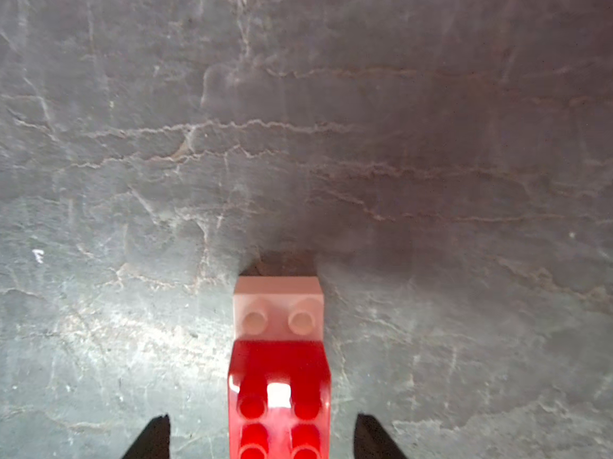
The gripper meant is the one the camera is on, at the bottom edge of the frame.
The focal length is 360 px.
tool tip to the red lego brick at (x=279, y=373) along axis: 1.9 cm.
